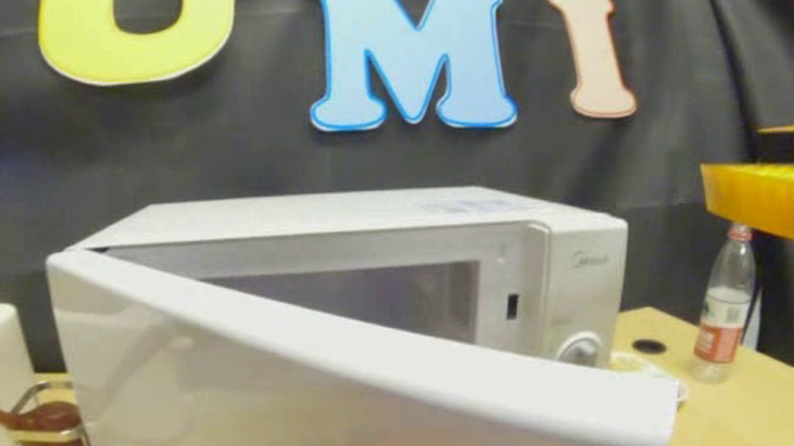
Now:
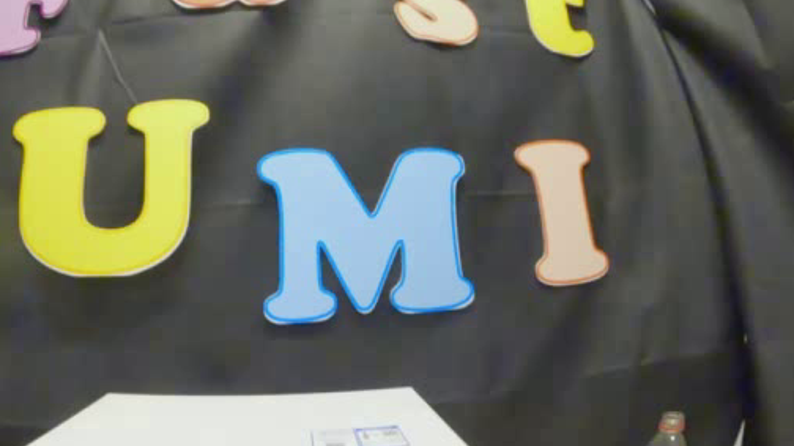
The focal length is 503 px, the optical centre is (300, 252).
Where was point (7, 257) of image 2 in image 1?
[20, 79]
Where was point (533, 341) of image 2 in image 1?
[571, 168]
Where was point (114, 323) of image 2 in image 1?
[142, 141]
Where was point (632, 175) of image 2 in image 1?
[652, 33]
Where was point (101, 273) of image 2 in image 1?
[134, 79]
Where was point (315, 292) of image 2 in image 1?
[364, 99]
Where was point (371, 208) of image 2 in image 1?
[416, 22]
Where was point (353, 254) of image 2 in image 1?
[400, 64]
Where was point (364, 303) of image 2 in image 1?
[412, 113]
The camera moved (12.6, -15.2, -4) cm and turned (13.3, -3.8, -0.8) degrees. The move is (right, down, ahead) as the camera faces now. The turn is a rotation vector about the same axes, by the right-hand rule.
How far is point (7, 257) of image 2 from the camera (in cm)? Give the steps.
Match in image 1: (20, 79)
Lens distortion: too large to triangulate
Depth ≈ 73.0 cm
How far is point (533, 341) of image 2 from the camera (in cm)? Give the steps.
Match in image 1: (571, 168)
Lens distortion: too large to triangulate
Depth ≈ 83.0 cm
